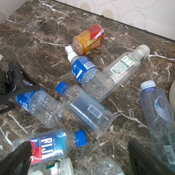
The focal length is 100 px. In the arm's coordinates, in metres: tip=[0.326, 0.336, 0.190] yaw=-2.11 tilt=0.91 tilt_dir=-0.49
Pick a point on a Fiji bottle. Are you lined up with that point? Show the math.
Fiji bottle: at (45, 147)
Where the gripper would land if it went straight down: (83, 142)
Gap right in the picture ~ -0.076 m
Gap up in the picture ~ -0.008 m
Picture right, in the arm's axes = (cos(yaw), sin(yaw)) = (cos(-2.11), sin(-2.11)) = (-0.513, -0.858)
Picture up, in the arm's axes = (-sin(yaw), cos(yaw)) = (0.858, -0.513)
Move = gap right * picture right + gap up * picture up = -0.076 * (-0.513, -0.858) + (-0.008) * (0.858, -0.513) = (0.032, 0.069) m
New position = tip + move = (0.326, 0.336) + (0.032, 0.069) = (0.358, 0.405) m
Length of the move = sqrt(0.032**2 + 0.069**2) = 0.076 m
Lined up (within 0.02 m)? 0.076 >= 0.02, so no
